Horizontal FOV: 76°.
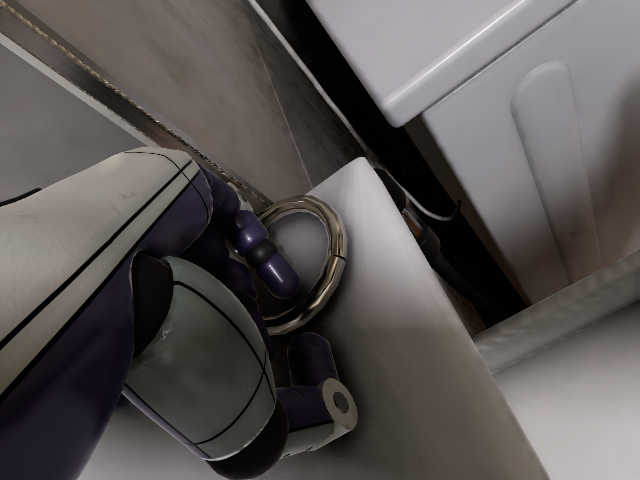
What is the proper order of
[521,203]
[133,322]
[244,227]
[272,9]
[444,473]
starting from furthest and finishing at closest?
[272,9], [521,203], [244,227], [444,473], [133,322]

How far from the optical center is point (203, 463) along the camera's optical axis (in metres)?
0.165

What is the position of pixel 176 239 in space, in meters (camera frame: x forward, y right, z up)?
(0.099, -0.035, 0.000)

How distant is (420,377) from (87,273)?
10.3 cm

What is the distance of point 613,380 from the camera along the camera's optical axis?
323 millimetres

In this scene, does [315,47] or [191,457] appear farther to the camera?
[315,47]

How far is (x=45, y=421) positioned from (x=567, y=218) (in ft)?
1.713

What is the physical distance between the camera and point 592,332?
1.132ft

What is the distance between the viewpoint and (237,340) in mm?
87

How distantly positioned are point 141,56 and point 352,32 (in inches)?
8.19

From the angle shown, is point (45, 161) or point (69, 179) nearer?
point (69, 179)

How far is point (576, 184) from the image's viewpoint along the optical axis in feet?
1.384

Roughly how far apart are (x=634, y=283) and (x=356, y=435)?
0.283 m

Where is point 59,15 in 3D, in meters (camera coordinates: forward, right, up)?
(0.165, -0.104, 0.090)

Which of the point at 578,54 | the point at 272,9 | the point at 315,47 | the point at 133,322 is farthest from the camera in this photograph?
the point at 315,47

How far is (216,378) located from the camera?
83mm

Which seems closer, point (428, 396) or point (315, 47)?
point (428, 396)

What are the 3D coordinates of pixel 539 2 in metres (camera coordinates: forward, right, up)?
(0.266, 0.142, 0.154)

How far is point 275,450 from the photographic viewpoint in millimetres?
99

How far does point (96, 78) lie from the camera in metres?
0.154

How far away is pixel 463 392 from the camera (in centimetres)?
12.2

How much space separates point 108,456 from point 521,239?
45.1cm

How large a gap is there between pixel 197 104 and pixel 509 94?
0.765 ft
